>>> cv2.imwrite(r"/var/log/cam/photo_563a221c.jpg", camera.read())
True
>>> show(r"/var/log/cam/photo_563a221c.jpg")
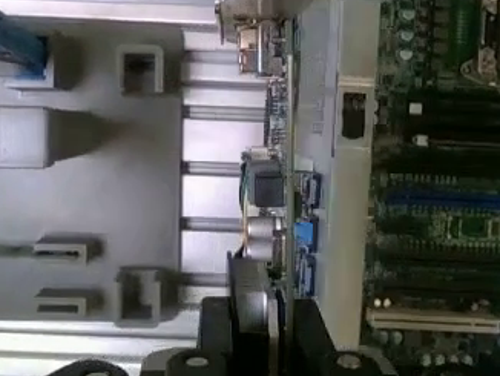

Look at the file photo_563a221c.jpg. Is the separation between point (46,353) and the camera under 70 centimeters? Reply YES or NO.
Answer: YES
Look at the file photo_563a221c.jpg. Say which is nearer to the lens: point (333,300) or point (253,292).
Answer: point (253,292)
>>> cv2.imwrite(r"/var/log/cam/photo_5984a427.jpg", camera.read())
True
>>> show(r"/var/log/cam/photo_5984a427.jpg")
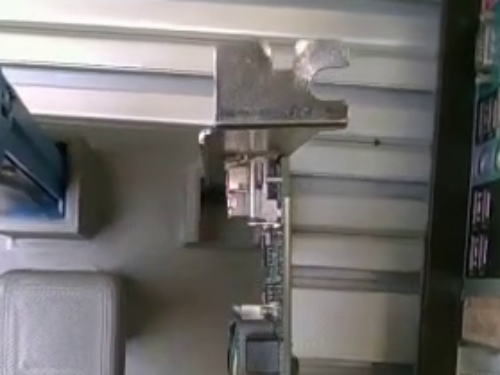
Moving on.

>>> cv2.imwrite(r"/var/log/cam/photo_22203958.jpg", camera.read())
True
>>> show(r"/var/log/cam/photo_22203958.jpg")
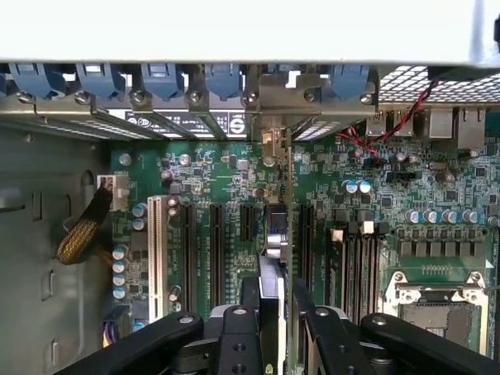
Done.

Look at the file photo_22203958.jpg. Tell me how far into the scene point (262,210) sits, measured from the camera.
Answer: 22.7 centimeters
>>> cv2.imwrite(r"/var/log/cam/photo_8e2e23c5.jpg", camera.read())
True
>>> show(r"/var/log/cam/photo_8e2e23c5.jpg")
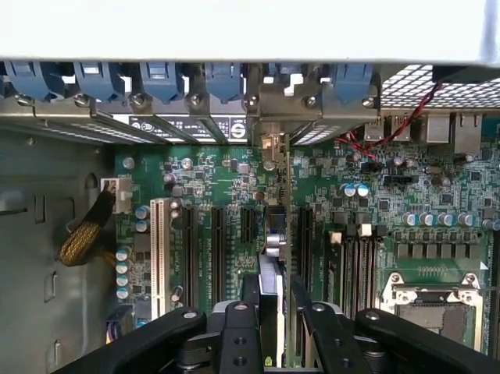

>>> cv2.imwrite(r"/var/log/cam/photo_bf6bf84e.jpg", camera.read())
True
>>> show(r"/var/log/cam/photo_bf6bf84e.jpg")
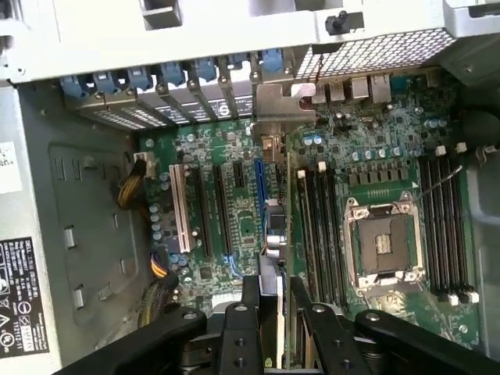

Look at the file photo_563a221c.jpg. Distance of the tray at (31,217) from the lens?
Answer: 41.4 centimeters
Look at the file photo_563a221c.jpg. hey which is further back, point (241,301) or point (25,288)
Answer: point (25,288)
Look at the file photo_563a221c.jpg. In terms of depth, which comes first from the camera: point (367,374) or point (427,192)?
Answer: point (367,374)
